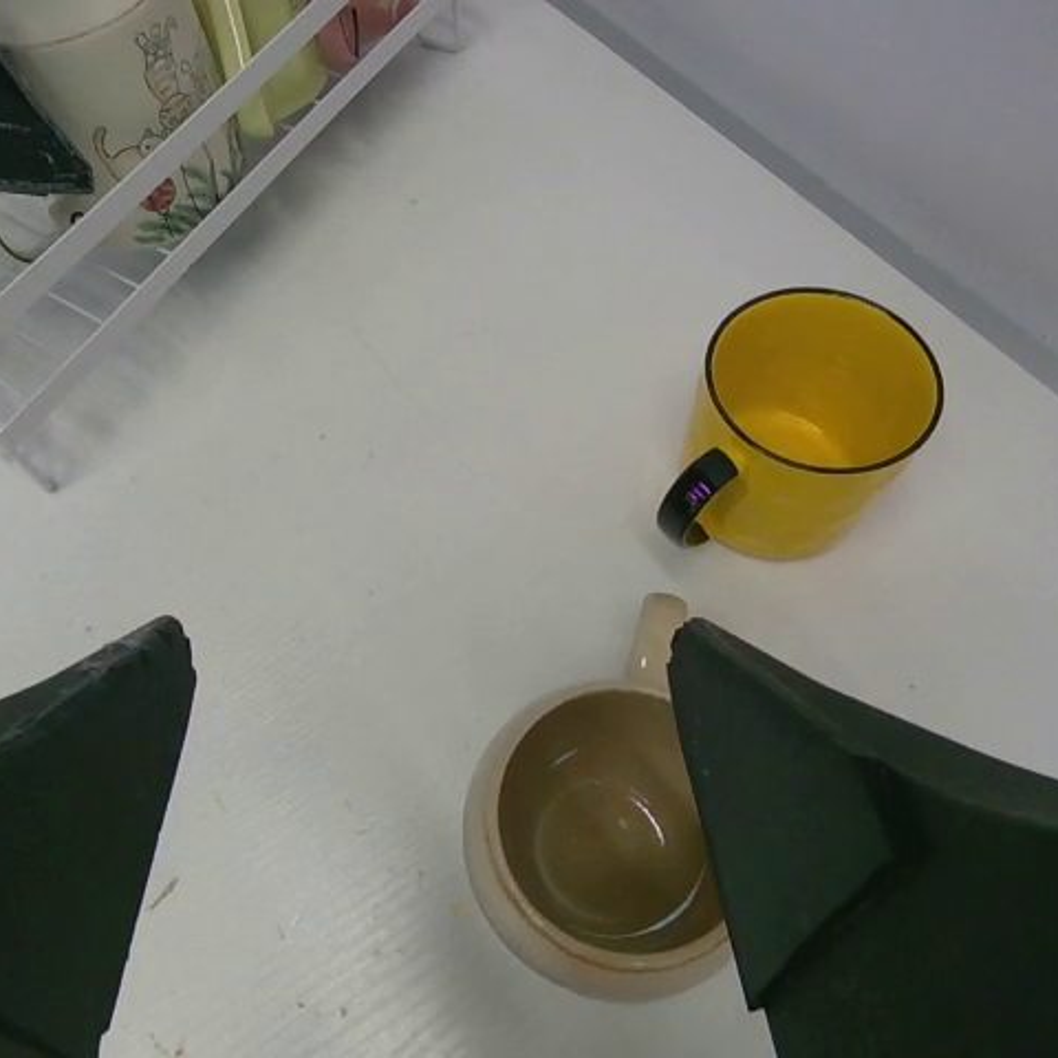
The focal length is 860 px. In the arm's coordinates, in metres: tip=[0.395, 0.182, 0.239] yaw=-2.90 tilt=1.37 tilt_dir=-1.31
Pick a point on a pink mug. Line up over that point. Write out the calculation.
Pink mug: pixel (336, 45)
Where the gripper would land: (471, 796)
Gap right in the image ≈ -0.068 m
Gap up in the image ≈ 0.400 m
Image right, in the arm's axes = (cos(yaw), sin(yaw)) = (cos(-2.90), sin(-2.90)) = (-0.971, -0.239)
Image up, in the arm's axes = (-sin(yaw), cos(yaw)) = (0.239, -0.971)
Move = gap right × image right + gap up × image up = -0.068 × (-0.971, -0.239) + 0.400 × (0.239, -0.971) = (0.162, -0.372) m
Target = tip + move = (0.395, 0.182) + (0.162, -0.372) = (0.557, -0.190) m
Length of the move = √(0.162² + (-0.372)²) = 0.406 m
Already lined up (within 0.02 m)? 0.406 ≥ 0.02, so no
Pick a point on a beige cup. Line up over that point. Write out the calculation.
Beige cup: pixel (585, 843)
Where the gripper would land: (471, 796)
Gap right in the image ≈ 0.041 m
Gap up in the image ≈ -0.005 m
Image right, in the arm's axes = (cos(yaw), sin(yaw)) = (cos(-2.90), sin(-2.90)) = (-0.971, -0.239)
Image up, in the arm's axes = (-sin(yaw), cos(yaw)) = (0.239, -0.971)
Move = gap right × image right + gap up × image up = 0.041 × (-0.971, -0.239) + (-0.005) × (0.239, -0.971) = (-0.041, -0.005) m
Target = tip + move = (0.395, 0.182) + (-0.041, -0.005) = (0.354, 0.177) m
Length of the move = √((-0.041)² + (-0.005)²) = 0.041 m
Already lined up (within 0.02 m)? 0.041 ≥ 0.02, so no
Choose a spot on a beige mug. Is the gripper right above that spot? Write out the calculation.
Beige mug: pixel (131, 71)
Where the gripper would land: (471, 796)
Gap right in the image ≈ -0.141 m
Gap up in the image ≈ 0.297 m
Image right, in the arm's axes = (cos(yaw), sin(yaw)) = (cos(-2.90), sin(-2.90)) = (-0.971, -0.239)
Image up, in the arm's axes = (-sin(yaw), cos(yaw)) = (0.239, -0.971)
Move = gap right × image right + gap up × image up = -0.141 × (-0.971, -0.239) + 0.297 × (0.239, -0.971) = (0.208, -0.255) m
Target = tip + move = (0.395, 0.182) + (0.208, -0.255) = (0.603, -0.073) m
Length of the move = √(0.208² + (-0.255)²) = 0.329 m
Lined up (within 0.02 m)? 0.329 ≥ 0.02, so no
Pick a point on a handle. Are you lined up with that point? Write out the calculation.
Handle: pixel (713, 472)
Where the gripper would land: (471, 796)
Gap right in the image ≈ 0.093 m
Gap up in the image ≈ 0.118 m
Image right, in the arm's axes = (cos(yaw), sin(yaw)) = (cos(-2.90), sin(-2.90)) = (-0.971, -0.239)
Image up, in the arm's axes = (-sin(yaw), cos(yaw)) = (0.239, -0.971)
Move = gap right × image right + gap up × image up = 0.093 × (-0.971, -0.239) + 0.118 × (0.239, -0.971) = (-0.062, -0.137) m
Target = tip + move = (0.395, 0.182) + (-0.062, -0.137) = (0.333, 0.045) m
Length of the move = √((-0.062)² + (-0.137)²) = 0.150 m
Lined up (within 0.02 m)? 0.150 ≥ 0.02, so no
